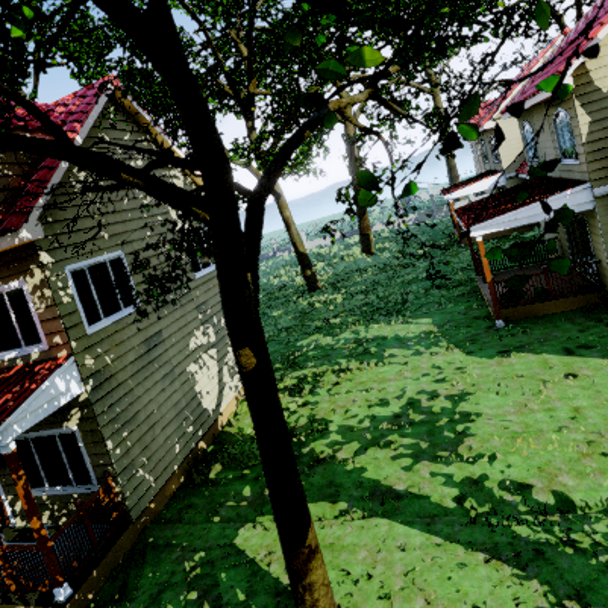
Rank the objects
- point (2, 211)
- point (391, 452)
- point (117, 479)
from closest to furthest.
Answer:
point (2, 211), point (117, 479), point (391, 452)

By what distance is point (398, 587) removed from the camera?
7.07 metres

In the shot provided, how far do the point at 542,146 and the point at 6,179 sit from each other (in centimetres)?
1733

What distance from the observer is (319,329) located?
20.7 metres

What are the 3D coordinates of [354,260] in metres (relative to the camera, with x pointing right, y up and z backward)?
(3.23, 3.10, -34.10)

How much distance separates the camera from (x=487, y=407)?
11249 millimetres

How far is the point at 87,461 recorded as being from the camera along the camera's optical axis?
30.0ft

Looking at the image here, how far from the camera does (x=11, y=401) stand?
7.44 m

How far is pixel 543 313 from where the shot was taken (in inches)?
623

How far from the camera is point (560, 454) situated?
9.14 meters

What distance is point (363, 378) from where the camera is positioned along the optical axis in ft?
47.5

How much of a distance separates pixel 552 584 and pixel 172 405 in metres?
7.77

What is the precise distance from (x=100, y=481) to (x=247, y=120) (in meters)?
22.4

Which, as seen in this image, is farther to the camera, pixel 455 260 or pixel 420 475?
pixel 455 260

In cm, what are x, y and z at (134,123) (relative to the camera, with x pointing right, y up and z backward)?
(-451, 479, -1211)

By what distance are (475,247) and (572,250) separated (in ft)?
33.4

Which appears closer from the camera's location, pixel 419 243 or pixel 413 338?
pixel 413 338

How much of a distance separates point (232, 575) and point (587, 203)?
12.9 meters

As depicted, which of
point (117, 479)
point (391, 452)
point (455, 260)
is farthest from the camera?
point (455, 260)

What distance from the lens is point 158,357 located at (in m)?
11.2

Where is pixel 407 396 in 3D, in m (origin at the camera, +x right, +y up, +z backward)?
(2.46, -2.26, -12.67)

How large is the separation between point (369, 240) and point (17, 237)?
29.4 meters

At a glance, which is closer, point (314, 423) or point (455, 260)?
point (314, 423)
